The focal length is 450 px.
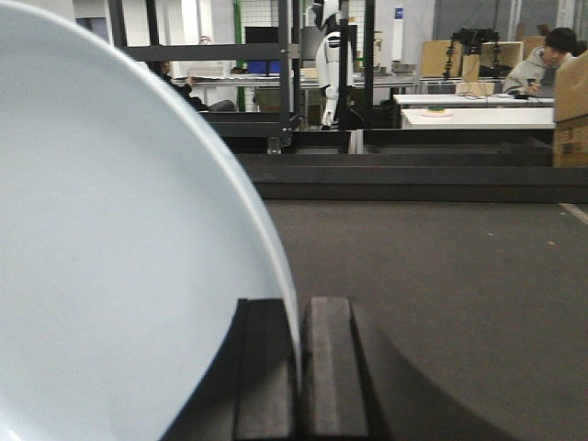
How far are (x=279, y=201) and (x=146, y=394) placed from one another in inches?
35.30

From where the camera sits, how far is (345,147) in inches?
65.95

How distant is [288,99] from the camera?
1585mm

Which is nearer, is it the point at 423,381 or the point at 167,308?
the point at 423,381

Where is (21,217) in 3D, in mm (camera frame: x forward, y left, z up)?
(141, 83, -4)

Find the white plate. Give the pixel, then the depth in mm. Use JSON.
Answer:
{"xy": [120, 277], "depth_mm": 138}

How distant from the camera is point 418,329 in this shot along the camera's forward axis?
0.592m

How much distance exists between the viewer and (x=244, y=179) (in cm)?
11.1

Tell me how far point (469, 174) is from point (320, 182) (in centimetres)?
32.9

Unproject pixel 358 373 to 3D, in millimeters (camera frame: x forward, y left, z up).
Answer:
(81, -12, -30)

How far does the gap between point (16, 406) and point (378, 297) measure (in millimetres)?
570

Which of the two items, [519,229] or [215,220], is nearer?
[215,220]

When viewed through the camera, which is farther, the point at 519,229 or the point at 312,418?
the point at 519,229

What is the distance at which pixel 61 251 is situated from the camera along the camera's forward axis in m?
0.141

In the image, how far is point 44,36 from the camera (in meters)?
0.118

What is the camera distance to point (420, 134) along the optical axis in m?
1.627

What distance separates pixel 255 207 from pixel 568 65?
1264 mm

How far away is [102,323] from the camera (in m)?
0.140
